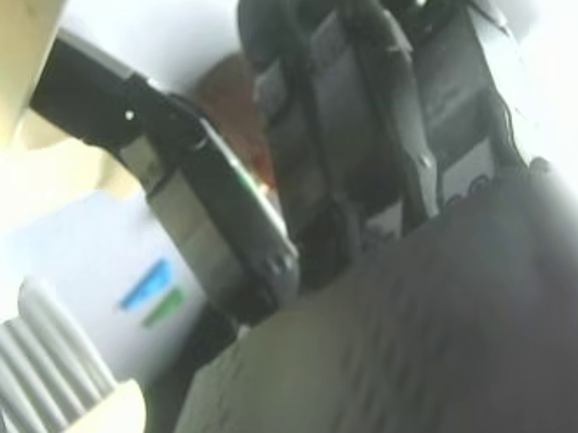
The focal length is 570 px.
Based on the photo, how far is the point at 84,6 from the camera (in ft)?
0.614

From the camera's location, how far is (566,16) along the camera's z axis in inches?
12.26

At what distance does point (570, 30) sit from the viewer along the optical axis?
0.315m

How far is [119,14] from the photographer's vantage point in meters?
0.203

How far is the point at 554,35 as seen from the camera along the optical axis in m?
0.322

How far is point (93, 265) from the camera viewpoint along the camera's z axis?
0.363 metres

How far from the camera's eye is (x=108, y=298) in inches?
16.91

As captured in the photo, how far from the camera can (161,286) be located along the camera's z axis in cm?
48.2
